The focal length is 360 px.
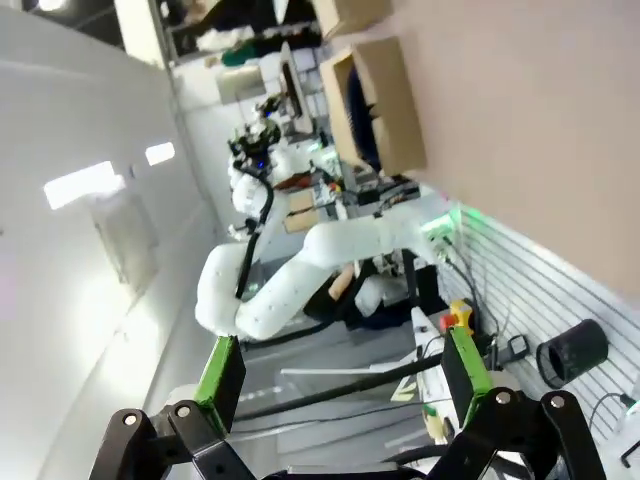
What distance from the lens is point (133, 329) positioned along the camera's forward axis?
8.123 feet

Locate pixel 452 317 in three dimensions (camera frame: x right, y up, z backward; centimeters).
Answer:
(36.1, -19.0, -93.5)

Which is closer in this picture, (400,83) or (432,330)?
(400,83)

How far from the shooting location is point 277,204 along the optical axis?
1139 millimetres

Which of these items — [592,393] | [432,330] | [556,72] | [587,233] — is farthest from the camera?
[432,330]

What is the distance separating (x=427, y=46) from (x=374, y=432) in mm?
3612

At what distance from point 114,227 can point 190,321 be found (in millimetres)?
1355

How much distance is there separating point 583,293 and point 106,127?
3.564 meters

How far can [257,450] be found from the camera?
3.254 meters

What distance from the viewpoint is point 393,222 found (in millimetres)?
908

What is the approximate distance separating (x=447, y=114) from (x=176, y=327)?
3.300 metres

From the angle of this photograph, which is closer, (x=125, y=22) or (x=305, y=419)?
(x=305, y=419)

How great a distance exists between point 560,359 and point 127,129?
393.9 centimetres

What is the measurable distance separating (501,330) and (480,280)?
5.34 inches

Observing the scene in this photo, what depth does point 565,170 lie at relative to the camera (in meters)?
0.284

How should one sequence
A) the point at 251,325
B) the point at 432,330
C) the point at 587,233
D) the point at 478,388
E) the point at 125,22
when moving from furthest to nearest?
the point at 125,22 → the point at 432,330 → the point at 251,325 → the point at 587,233 → the point at 478,388

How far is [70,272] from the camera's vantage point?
6.386 ft

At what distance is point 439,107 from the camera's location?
500 millimetres

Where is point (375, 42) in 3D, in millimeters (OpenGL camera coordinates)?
(91, 334, -526)

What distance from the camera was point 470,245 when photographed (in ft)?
2.808

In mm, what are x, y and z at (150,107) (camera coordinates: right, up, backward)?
(-2139, 1768, -4040)

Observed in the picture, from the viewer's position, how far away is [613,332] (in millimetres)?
400

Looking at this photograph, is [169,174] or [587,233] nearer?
[587,233]
